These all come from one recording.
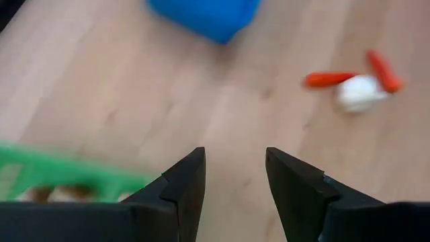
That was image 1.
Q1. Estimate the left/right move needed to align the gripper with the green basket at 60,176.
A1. Around 0.140 metres left.

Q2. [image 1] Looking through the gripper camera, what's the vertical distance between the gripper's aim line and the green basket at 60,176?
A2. Should be 0.048 metres down.

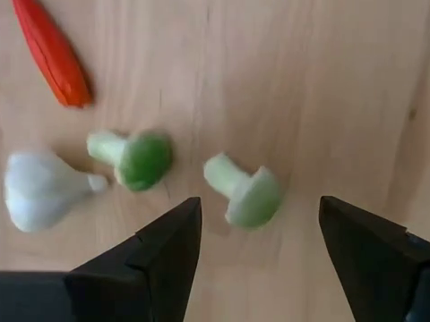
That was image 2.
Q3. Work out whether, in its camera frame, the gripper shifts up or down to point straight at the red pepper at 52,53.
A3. The gripper should go up.

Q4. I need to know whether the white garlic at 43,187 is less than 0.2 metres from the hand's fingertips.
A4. Yes.

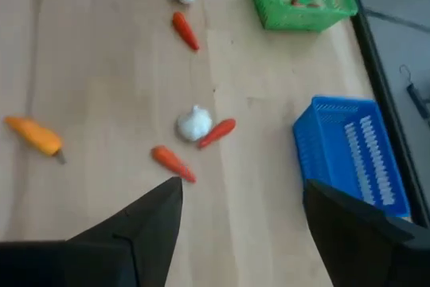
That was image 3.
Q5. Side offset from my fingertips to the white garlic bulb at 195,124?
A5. Around 0.035 metres left.

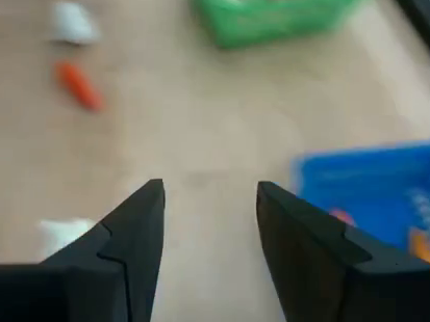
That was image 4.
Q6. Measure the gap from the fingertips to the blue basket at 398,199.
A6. About 0.197 metres straight-line.

